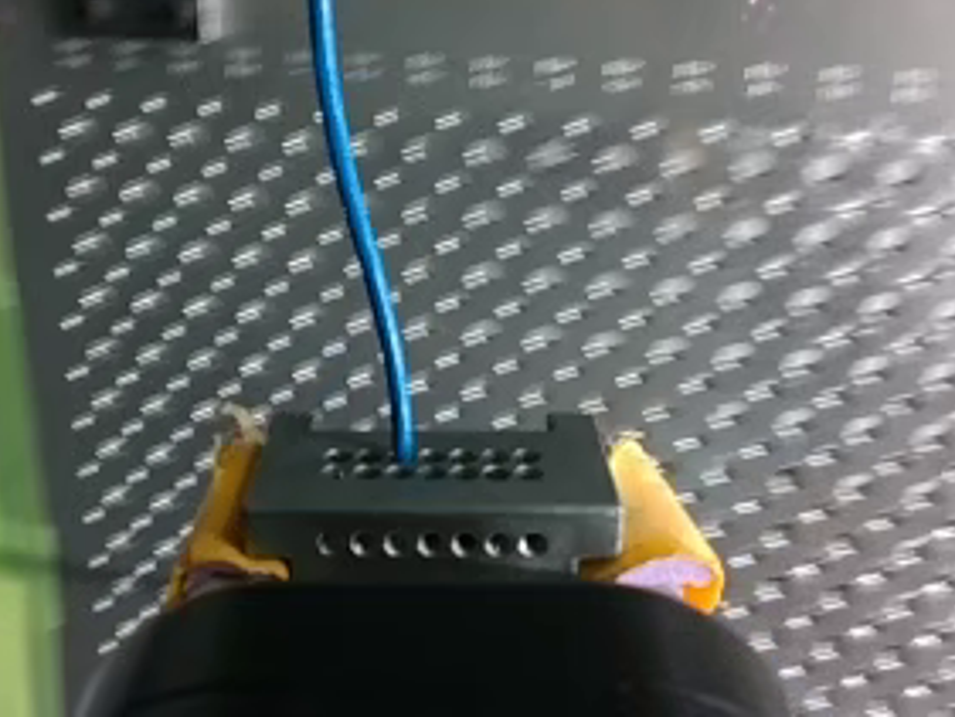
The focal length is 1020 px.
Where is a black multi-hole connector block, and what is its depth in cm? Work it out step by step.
Position in the image: (497, 511)
Endpoints: (246, 497), (616, 497)
Span in pixels = 616 − 246 = 370 px
Actual span ≈ 4.1 cm
Distance = focal length × actual span / span in pixels = 1020 × 4.1 / 370 = 11.3 cm
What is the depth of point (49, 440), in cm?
39.2
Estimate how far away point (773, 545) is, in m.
0.339
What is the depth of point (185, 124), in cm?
33.8
